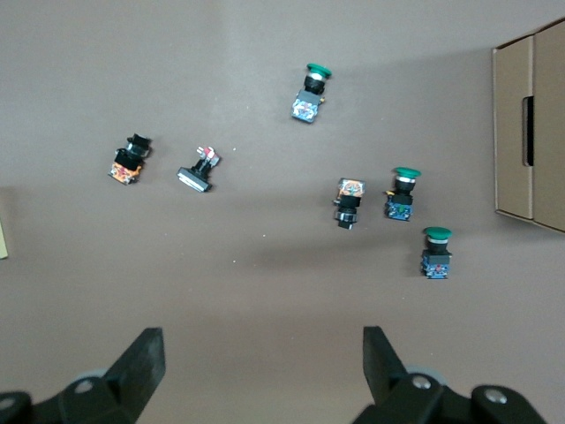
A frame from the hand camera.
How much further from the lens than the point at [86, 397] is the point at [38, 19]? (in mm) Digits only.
405

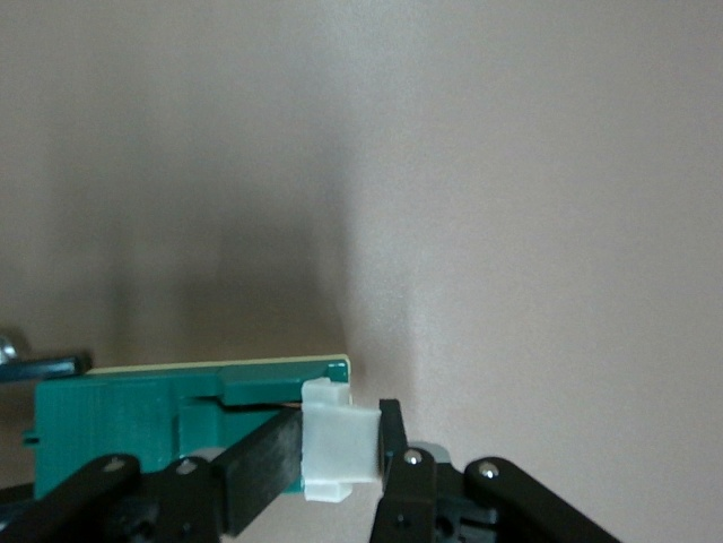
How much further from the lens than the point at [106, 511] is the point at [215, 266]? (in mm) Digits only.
103

